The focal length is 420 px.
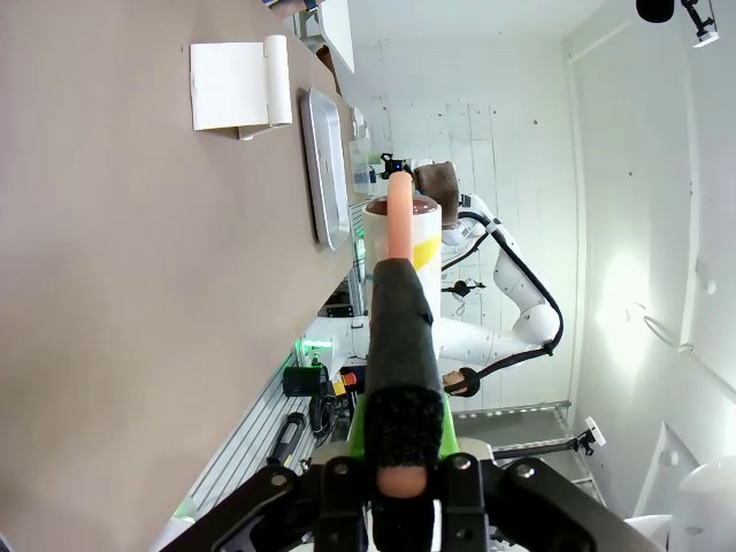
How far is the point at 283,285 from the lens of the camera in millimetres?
662

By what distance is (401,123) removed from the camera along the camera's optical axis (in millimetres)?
3605

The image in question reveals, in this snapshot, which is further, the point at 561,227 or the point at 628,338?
the point at 561,227

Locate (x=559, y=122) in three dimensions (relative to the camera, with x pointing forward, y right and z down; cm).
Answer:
(329.7, 172.0, -143.8)

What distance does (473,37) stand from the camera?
324.2 cm

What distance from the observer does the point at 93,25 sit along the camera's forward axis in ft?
0.760

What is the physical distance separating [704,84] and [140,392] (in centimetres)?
245.9

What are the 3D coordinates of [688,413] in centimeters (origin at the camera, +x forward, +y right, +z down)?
(182.3, 185.1, 75.5)

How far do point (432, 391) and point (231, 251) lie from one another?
438 millimetres

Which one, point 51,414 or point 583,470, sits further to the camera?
point 583,470

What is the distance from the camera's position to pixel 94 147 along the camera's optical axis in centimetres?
25.6

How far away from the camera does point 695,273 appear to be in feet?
5.925

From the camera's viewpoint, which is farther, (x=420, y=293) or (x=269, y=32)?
(x=269, y=32)

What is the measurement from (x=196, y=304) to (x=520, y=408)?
4324 mm

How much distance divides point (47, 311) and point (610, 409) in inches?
144.66

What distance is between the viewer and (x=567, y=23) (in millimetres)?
2716

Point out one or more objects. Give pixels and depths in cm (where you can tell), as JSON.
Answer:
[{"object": "white mug", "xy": [420, 246]}, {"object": "table", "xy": [116, 289], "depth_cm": 28.3}]

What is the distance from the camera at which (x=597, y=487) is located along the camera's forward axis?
2.985 metres
